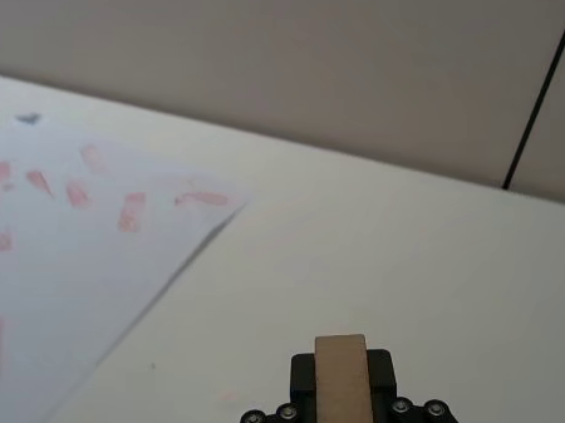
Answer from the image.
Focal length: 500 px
> How far does the spot at pixel (x=334, y=73) sit from the paper at (x=3, y=265)?
Roughly 10 inches
> Calculate the distance from the spot at pixel (x=376, y=404) to the spot at pixel (x=403, y=310).
Roughly 6 inches
> which is deeper the paper at (x=3, y=265) or the stamp at (x=342, y=409)
The paper
> I'm trying to tell which is farther from the camera, the spot at pixel (x=376, y=404) or the spot at pixel (x=343, y=206).
The spot at pixel (x=343, y=206)
> Find which of the spot at pixel (x=403, y=310) and the spot at pixel (x=334, y=73) lies farther from the camera.
The spot at pixel (x=334, y=73)
> Under 10 inches from the camera, the spot at pixel (x=221, y=97)? True or false?
False
> I'd like to know the distance between the stamp at (x=342, y=409) and the spot at pixel (x=221, y=97).
Roughly 14 inches
> Is the spot at pixel (x=185, y=40) nearer the camera than the spot at pixel (x=404, y=1), or is it the reverse?
The spot at pixel (x=404, y=1)
